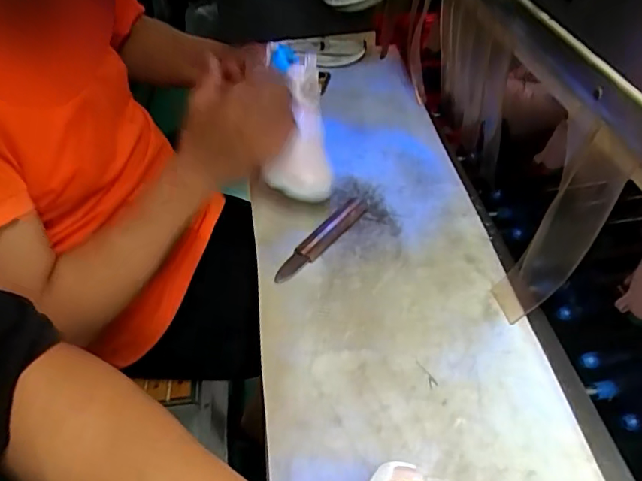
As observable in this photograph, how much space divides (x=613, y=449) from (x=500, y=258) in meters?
0.231

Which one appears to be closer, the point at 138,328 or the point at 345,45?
the point at 138,328

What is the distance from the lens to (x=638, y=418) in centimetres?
50.4

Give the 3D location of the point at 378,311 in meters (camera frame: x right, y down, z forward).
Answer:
(0.062, 0.077, 0.566)

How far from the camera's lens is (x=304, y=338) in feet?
1.778

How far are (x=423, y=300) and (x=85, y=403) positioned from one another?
0.357 m

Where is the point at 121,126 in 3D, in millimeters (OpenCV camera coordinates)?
(-251, -143, 661)

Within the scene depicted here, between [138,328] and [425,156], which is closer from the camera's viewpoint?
[138,328]

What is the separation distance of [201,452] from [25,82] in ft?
1.410

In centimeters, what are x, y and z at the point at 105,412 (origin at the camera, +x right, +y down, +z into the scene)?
(-13.9, 11.1, 33.9)

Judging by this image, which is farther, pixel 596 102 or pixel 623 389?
pixel 623 389

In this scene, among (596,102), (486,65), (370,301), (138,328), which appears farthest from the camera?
(486,65)

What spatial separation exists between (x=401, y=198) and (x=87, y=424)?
0.485 m

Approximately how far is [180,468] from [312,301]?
0.930 ft

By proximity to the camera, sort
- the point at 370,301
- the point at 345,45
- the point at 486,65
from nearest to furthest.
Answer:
1. the point at 370,301
2. the point at 486,65
3. the point at 345,45

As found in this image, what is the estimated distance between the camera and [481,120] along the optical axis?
2.851ft

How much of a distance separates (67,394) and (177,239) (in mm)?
270

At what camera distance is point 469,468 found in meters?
0.434

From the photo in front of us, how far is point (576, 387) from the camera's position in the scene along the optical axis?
489 mm

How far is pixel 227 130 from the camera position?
1.992 feet

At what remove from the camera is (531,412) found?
468 mm

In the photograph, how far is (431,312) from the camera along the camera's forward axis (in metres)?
0.561

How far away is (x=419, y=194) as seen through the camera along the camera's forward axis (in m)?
0.705
